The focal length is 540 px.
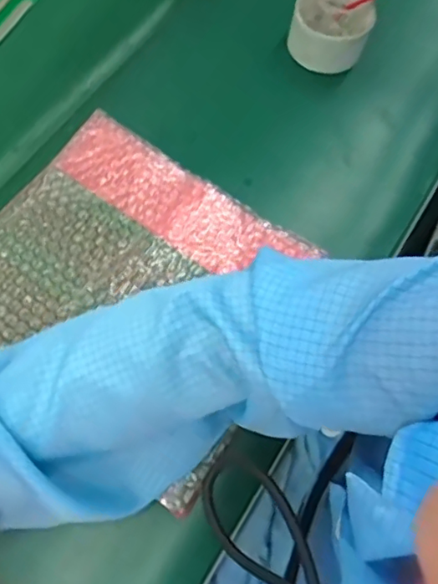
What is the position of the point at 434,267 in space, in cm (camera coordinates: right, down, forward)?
(10.1, -1.3, 26.1)

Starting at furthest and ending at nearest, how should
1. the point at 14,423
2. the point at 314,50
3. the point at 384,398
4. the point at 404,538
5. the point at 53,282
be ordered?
the point at 314,50 → the point at 53,282 → the point at 14,423 → the point at 384,398 → the point at 404,538

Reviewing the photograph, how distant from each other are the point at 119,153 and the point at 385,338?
1.108 ft

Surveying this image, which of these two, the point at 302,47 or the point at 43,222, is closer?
the point at 43,222

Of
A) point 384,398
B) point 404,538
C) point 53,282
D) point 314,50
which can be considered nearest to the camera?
point 404,538

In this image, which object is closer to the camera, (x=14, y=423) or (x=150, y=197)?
(x=14, y=423)

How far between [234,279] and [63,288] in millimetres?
205

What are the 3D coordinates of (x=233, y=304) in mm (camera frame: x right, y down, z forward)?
(7, 6, 298)

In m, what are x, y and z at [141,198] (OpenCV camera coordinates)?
(-0.073, -0.088, 0.495)

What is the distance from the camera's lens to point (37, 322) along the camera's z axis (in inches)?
17.51

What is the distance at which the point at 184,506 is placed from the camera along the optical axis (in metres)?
0.412

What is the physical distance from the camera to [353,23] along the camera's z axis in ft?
1.932

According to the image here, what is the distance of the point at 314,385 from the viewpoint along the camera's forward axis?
26.5cm

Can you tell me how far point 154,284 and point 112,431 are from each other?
6.58 inches

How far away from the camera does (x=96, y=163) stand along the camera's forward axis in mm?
500

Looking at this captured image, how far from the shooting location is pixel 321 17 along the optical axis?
21.61 inches

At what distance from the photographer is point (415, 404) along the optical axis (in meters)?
0.251

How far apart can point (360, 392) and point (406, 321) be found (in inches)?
1.59

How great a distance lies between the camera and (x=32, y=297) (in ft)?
1.479

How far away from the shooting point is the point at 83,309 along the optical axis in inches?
17.67

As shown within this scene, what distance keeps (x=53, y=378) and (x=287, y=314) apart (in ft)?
0.457

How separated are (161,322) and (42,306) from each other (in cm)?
19.0

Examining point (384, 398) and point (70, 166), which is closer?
point (384, 398)
